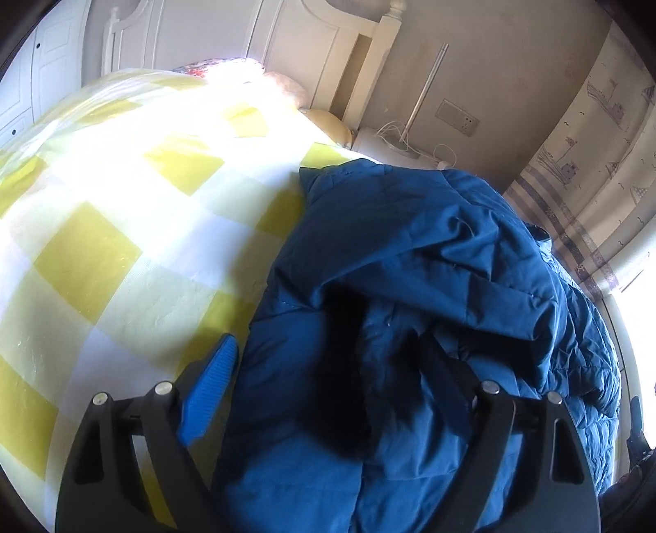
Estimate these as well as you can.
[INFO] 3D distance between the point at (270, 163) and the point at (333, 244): 154mm.
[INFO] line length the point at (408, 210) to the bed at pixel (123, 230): 167mm.
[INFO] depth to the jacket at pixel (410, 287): 104mm.
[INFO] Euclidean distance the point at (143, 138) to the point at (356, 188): 179mm.
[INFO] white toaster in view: No.
